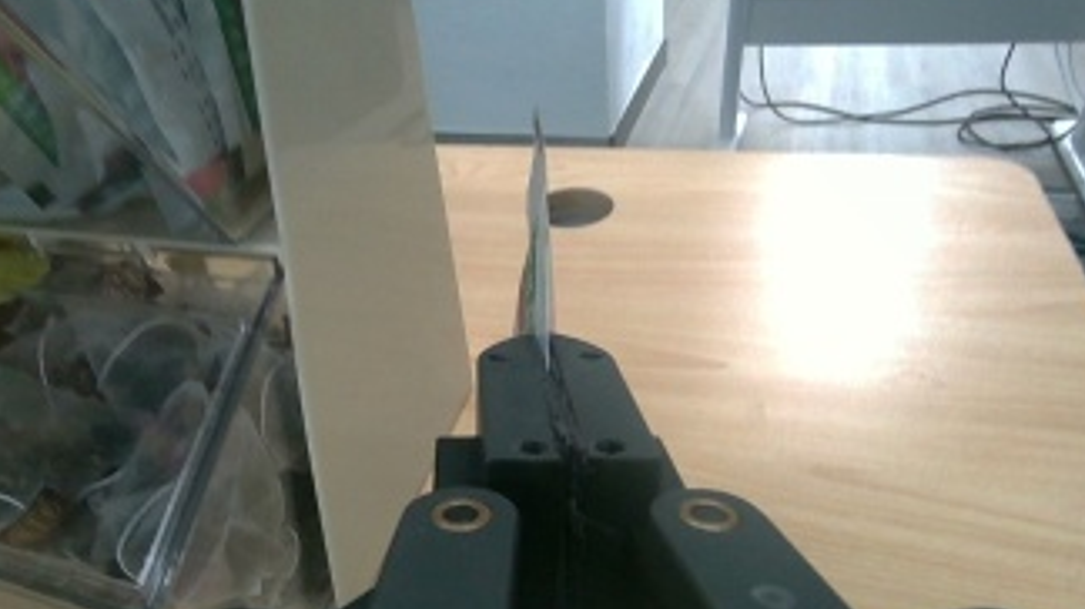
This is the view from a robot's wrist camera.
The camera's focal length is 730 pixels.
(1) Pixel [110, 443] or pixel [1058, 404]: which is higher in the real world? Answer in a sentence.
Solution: It's pixel [110, 443].
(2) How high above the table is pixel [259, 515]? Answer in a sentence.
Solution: It's 6.0cm up.
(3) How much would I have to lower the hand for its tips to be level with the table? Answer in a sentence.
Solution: I'd estimate 13.7cm.
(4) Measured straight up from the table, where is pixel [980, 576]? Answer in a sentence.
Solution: It's 0.0cm up.
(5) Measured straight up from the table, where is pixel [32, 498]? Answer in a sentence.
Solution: Its height is 7.1cm.
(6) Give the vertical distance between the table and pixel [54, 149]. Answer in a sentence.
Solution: It's 15.8cm up.
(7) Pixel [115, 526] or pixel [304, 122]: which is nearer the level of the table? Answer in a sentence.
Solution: Pixel [115, 526] is lower.
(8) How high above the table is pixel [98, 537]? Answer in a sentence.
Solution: It's 6.7cm up.
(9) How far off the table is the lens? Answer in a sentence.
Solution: The camera is at 21.4cm.
